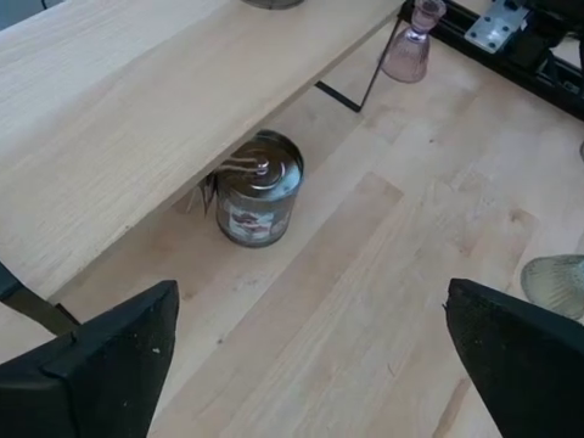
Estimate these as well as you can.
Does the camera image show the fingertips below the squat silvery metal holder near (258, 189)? Yes.
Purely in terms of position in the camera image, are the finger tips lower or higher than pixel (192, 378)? The finger tips are higher in the camera image.
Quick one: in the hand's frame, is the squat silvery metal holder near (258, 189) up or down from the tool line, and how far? You'd move 29 mm down.
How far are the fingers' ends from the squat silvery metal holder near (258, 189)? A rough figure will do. It measures 223 mm.
